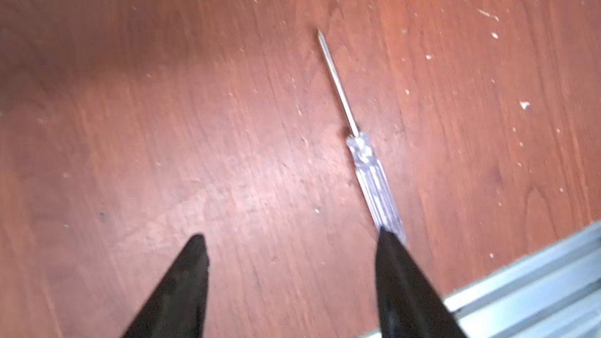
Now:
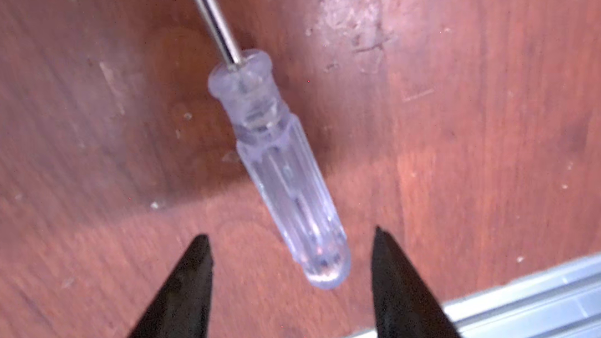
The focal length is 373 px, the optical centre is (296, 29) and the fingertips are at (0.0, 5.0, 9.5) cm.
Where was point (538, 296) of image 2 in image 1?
[510, 287]
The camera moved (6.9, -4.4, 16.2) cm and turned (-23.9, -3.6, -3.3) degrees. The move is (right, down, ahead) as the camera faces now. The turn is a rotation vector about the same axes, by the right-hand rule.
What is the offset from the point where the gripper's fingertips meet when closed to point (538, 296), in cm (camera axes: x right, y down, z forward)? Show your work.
Match in image 1: (510, 287)
Lens distortion: small
Corrected for the turn = (510, 287) rotated by (23.9, 3.6, 3.3) degrees = (493, 115)
Parallax in y = 115 - 296 = -181 px
Pixels from centre = 115 - 29 = 86 px
Depth = (focal length * move down - pixels from centre * move ahead) / parallax = (373 * (-4.4) - 86 * 16.2) / (-181) = (-1641.2 - 1393.2) / (-181) = -3034.4 / (-181) = 16.8 cm
Right of the camera: about 10.9 cm
Down from the camera: about 11.3 cm
Offset = (right, down, depth) - fingertips = (10.9, 11.3, 16.8) - (0.0, 5.0, 9.5) = (10.9, 6.3, 7.3) cm
Would the fingertips close on that exact spot? no
